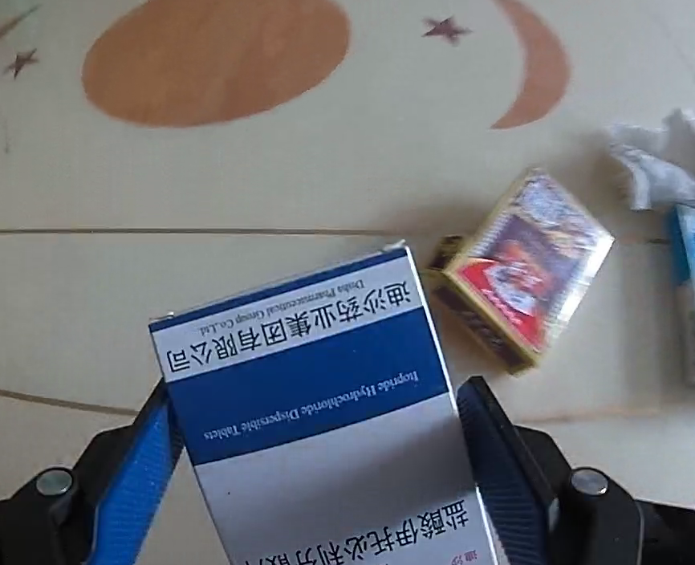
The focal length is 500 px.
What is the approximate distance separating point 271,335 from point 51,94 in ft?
1.13

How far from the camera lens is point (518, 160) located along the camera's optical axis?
291 millimetres

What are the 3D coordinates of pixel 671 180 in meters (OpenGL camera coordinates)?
(0.197, 0.059, -0.249)

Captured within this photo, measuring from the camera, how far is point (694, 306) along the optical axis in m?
0.23

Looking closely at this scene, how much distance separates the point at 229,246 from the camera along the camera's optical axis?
0.26 meters

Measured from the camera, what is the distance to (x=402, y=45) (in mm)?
339

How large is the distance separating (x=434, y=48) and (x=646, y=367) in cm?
26.5

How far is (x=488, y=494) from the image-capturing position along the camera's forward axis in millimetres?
100

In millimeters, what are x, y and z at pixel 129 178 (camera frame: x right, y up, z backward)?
(-135, 64, -281)

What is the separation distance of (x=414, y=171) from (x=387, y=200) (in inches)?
1.08

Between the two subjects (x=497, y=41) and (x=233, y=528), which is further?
(x=497, y=41)

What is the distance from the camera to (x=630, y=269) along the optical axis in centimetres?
25.8

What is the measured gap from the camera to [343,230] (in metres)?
0.27

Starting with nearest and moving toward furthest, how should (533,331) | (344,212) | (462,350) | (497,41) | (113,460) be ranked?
(113,460), (533,331), (462,350), (344,212), (497,41)

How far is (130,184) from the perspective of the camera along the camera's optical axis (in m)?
0.28

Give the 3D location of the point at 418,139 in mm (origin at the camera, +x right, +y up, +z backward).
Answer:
(45, 89, -296)

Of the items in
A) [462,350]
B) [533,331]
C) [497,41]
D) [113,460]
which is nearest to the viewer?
[113,460]

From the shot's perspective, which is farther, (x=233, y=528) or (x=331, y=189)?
(x=331, y=189)

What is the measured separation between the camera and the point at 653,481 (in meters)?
0.20

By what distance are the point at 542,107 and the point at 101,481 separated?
33.9cm

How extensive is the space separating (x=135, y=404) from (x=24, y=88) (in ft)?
0.96

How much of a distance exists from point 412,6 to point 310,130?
17.1 centimetres
